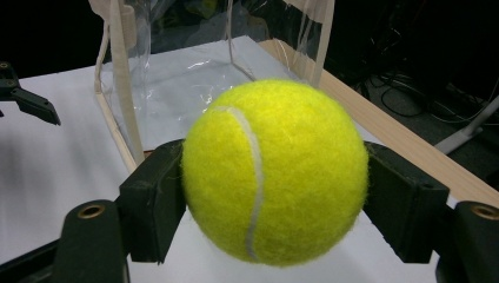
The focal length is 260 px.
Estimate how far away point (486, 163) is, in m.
1.297
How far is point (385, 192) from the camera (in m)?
0.078
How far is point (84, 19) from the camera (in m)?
1.035
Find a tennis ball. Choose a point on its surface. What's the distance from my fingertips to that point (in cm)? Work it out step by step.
Where the fingertips would meet: pixel (269, 160), depth: about 11.2 cm
Tennis ball: pixel (274, 158), depth: about 5.6 cm
Forward = object depth - fingertip depth = 5.6 - 11.2 = -5.6 cm
Right of the fingertips: about -0.3 cm
Down from the fingertips: about -0.5 cm
Total distance = sqrt(forward^2 + right^2 + down^2) = sqrt((-5.6)^2 + (-0.3)^2 + (-0.5)^2) = 5.6 cm
